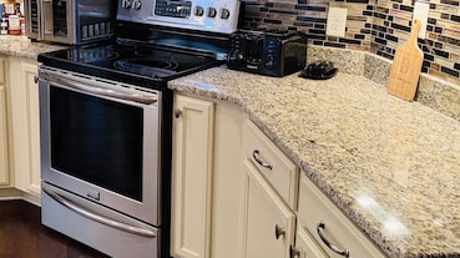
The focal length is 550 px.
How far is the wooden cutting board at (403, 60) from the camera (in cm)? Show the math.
Endpoints: (416, 19), (400, 99)
Real size ~ 29.1 cm
Apparent size = sqrt((416 - 400)**2 + (99 - 19)**2) = 82 px
Depth = focal length * real size / apparent size = 550 * 29.1 / 82 = 195.2 cm
